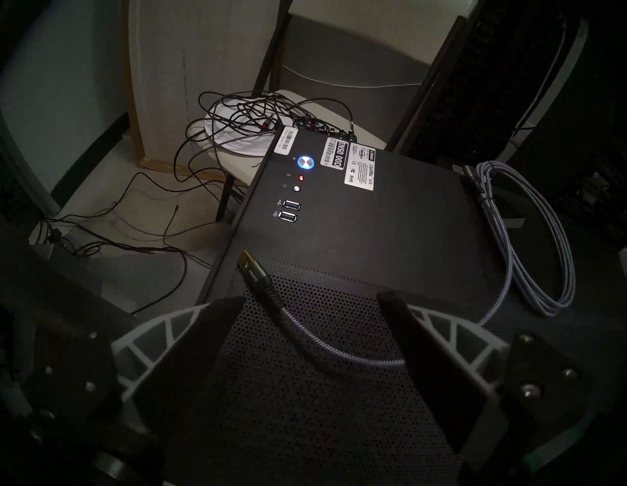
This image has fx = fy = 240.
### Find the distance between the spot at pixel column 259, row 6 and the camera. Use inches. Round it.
Approximately 24in.

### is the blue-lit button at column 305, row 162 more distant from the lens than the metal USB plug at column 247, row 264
Yes.

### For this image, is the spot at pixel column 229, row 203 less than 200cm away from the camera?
Yes.

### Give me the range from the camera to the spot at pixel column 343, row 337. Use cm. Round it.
About 16cm.

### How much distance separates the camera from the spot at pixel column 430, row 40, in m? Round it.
0.47m, roughly.

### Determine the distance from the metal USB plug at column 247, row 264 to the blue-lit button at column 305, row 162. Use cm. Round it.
Somewhere around 13cm.

